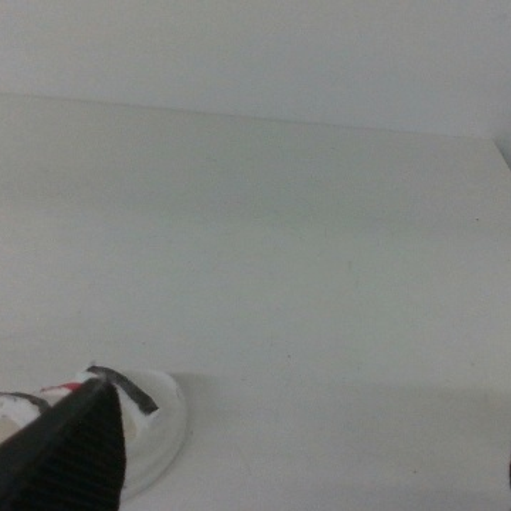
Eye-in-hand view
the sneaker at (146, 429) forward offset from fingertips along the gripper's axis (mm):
141
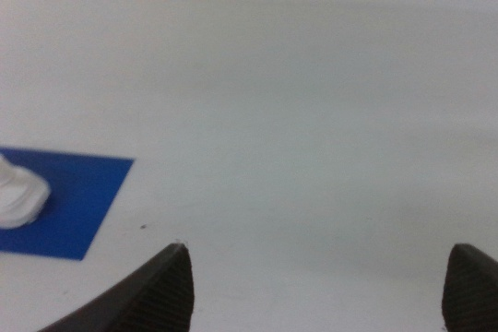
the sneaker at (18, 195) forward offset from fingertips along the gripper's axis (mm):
190
